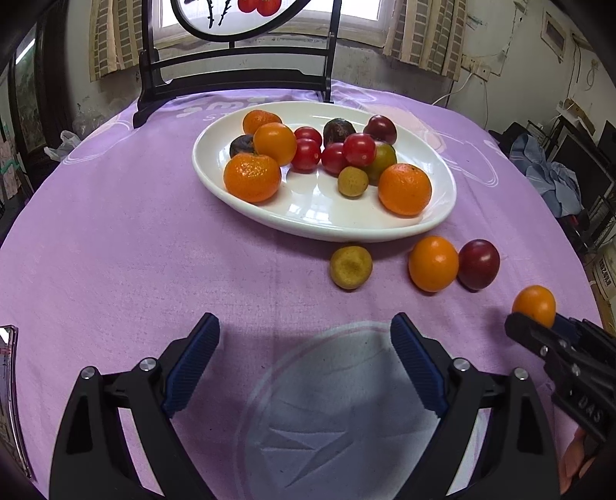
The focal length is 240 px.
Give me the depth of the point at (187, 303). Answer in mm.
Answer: 132 millimetres
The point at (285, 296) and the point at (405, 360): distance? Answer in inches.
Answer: 3.1 inches
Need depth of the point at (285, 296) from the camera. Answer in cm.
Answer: 14.2 centimetres
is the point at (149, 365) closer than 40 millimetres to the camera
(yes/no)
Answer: no
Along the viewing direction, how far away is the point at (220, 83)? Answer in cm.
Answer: 32.9 centimetres
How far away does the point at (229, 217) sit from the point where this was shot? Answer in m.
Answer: 0.176 metres
